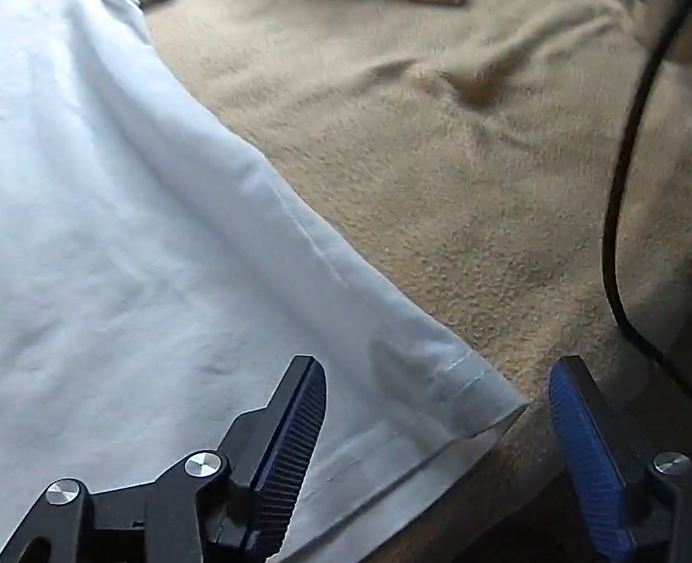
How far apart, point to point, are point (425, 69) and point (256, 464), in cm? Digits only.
18

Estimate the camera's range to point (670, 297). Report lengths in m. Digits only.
0.15

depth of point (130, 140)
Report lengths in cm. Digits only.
18

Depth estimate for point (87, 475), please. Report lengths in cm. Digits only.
11

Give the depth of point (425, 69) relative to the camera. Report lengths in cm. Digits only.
21

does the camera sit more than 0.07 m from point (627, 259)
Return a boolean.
true

